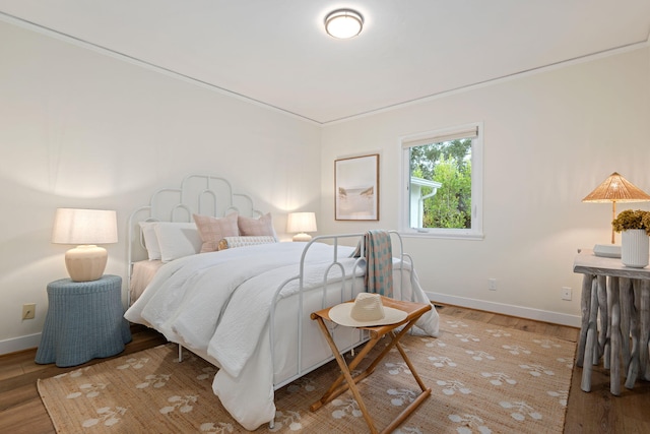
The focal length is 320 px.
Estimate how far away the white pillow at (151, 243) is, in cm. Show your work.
Edges: (147, 221), (151, 260)
Physical span ≈ 35.4 cm
Span in pixels = sqrt((151 - 147)^2 + (260 - 221)^2) = 39 px
Distance from the camera = focal length * physical span / span in pixels = 320 * 35.4 / 39 = 290.5 cm
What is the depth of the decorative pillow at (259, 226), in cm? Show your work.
Edges: (237, 225), (273, 225)
Physical span ≈ 35.9 cm
Span in pixels = 273 - 237 = 36 px
Distance from the camera = focal length * physical span / span in pixels = 320 * 35.9 / 36 = 319.1 cm
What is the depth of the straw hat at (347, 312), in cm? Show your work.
Edges: (328, 316), (407, 313)
Physical span ≈ 38.5 cm
Span in pixels = sqrt((407 - 328)^2 + (316 - 313)^2) = 79 px
Distance from the camera = focal length * physical span / span in pixels = 320 * 38.5 / 79 = 155.9 cm
